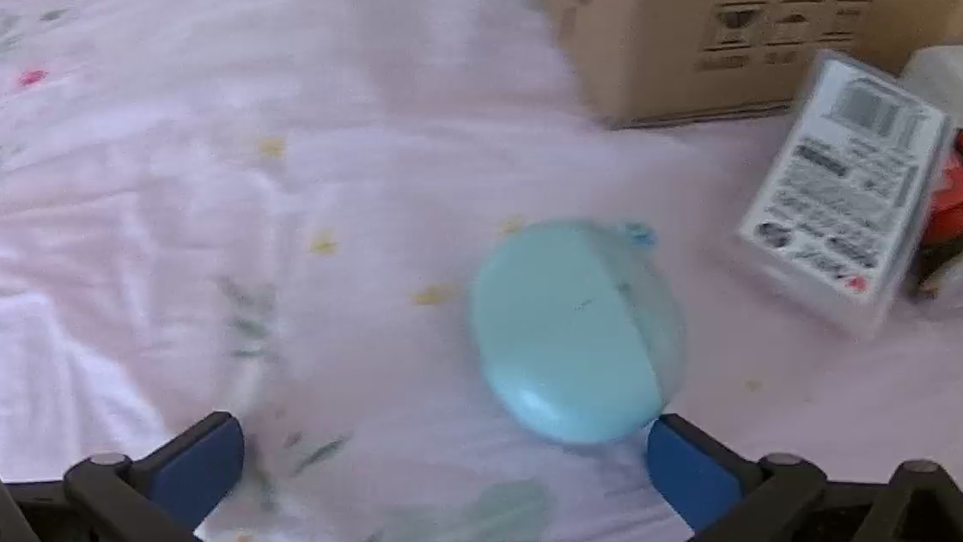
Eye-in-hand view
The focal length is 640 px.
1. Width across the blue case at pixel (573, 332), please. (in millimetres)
49 millimetres, roughly.
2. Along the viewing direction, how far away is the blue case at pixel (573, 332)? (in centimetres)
Around 14.3 centimetres.
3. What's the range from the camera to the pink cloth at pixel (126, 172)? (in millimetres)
Depth: 195 millimetres.
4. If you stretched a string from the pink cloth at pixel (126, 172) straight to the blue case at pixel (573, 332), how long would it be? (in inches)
I'd say 6.0 inches.
